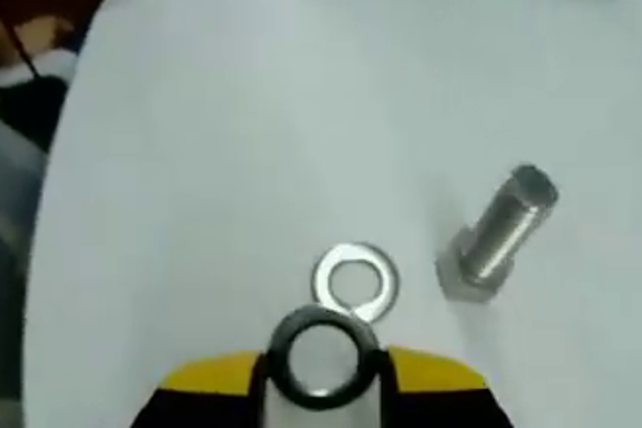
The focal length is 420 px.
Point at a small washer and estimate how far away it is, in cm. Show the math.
Location: (344, 254)
Edge pixels: (316, 264), (395, 294)
Apparent size = √((395 − 316)² + (294 − 264)²) = 85 px
True size ≈ 3.6 cm
Distance = focal length × true size ÷ apparent size = 420 × 3.6 ÷ 85 = 17.8 cm
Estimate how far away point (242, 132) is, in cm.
21.9
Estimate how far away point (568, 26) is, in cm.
28.0
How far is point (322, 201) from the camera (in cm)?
19.3
